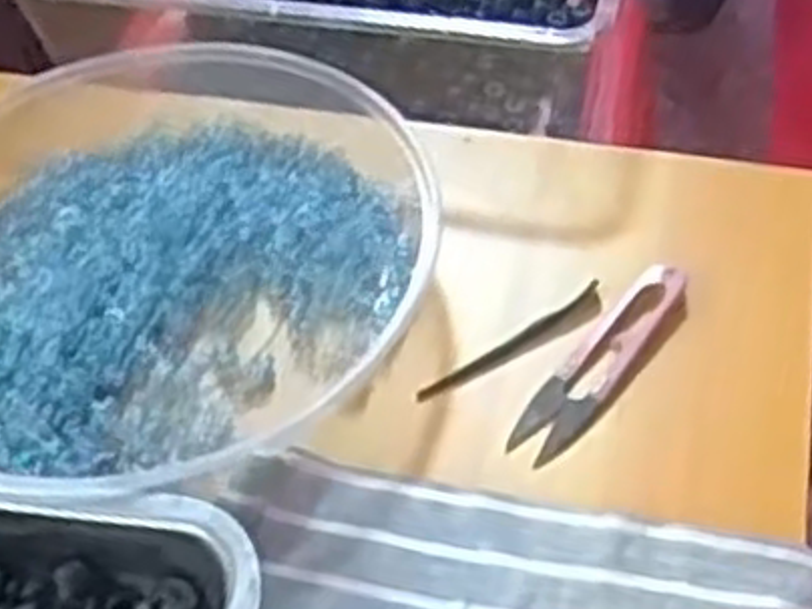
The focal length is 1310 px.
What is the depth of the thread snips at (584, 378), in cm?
52.5
